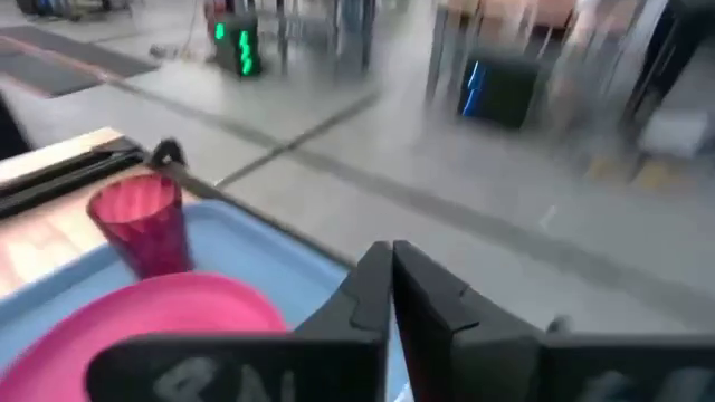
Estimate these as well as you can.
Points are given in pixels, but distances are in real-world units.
How long would a straight line from point (356, 305) to point (645, 120) be?
Straight-line distance, point (356, 305) to point (645, 120): 3.52 m.
Point (205, 310) and point (120, 54): distance?
distance from point (205, 310) to point (120, 54) is roughly 4.52 m
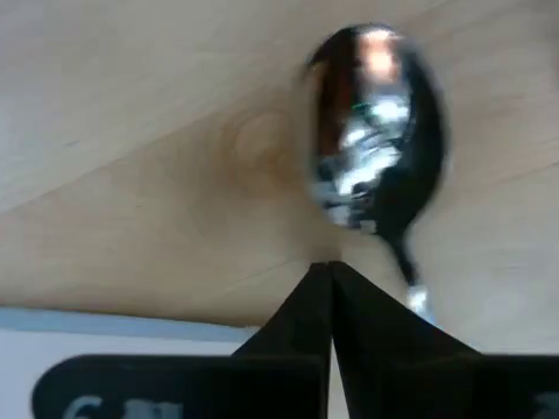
How long would a straight line from point (381, 183) to point (533, 130) be?
Straight-line distance, point (381, 183) to point (533, 130): 0.04 m.
Point (255, 198) and point (113, 172): distance?
distance from point (255, 198) to point (113, 172) is roughly 0.03 m
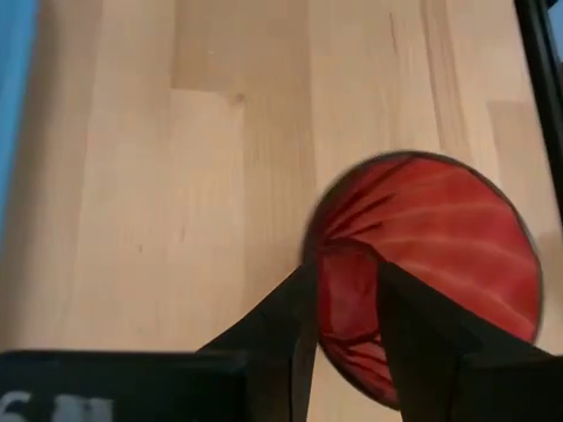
How long would a straight line from point (180, 331) to point (108, 83) be?
Straight-line distance, point (180, 331) to point (108, 83): 0.16 m.
Point (82, 215) and point (434, 126): distance?
distance from point (82, 215) to point (434, 126) is roughly 0.24 m
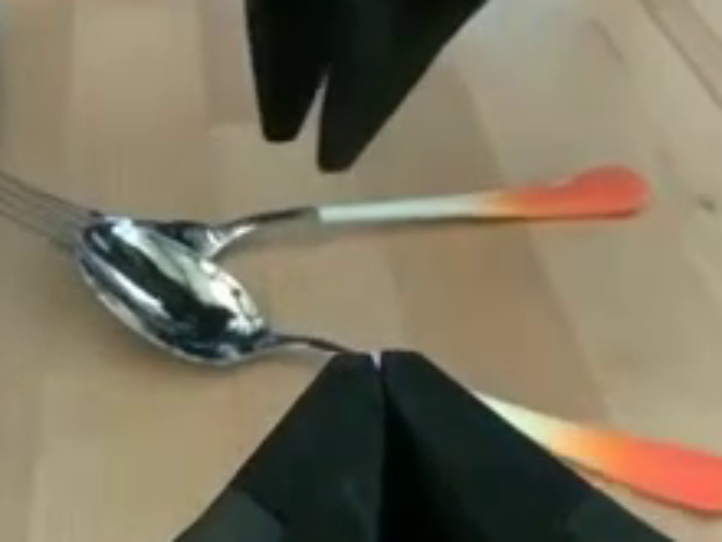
How long would a straight line from point (83, 385) to point (90, 307) be?
Straight-line distance, point (83, 385) to point (90, 307): 0.03 m.
Point (428, 514) and point (530, 221): distance?
distance from point (428, 514) to point (530, 221) is roughly 0.26 m
